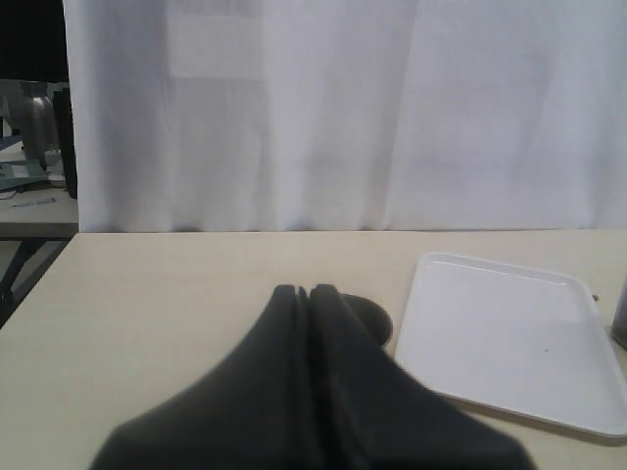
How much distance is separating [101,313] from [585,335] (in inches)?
19.33

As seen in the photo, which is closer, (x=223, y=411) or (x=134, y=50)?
(x=223, y=411)

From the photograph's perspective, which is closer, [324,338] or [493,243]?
[324,338]

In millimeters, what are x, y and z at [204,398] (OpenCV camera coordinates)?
(-15, 26, 67)

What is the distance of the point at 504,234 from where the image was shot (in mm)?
709

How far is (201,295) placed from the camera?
1.760 ft

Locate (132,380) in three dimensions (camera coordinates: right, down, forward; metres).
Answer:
(-0.152, 0.142, 0.413)

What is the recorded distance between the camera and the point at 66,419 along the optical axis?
1.227 feet

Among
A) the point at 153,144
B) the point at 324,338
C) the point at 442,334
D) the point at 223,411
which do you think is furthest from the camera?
the point at 153,144

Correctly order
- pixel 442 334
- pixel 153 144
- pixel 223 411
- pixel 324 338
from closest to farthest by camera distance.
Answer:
pixel 223 411, pixel 324 338, pixel 442 334, pixel 153 144

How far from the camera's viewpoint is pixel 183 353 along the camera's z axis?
446mm

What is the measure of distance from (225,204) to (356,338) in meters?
0.600

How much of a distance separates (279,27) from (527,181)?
0.408 m

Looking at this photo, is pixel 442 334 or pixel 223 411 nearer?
pixel 223 411

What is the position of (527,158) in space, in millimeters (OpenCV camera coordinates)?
(303, -78, 682)

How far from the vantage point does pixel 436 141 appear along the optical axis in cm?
65.9

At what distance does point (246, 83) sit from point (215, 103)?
4.7 cm

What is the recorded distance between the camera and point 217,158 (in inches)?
25.38

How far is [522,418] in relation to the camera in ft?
1.275

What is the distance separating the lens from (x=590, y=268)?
2.037 feet

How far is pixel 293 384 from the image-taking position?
0.242 feet

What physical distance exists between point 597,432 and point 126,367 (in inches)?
15.22

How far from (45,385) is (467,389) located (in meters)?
0.355
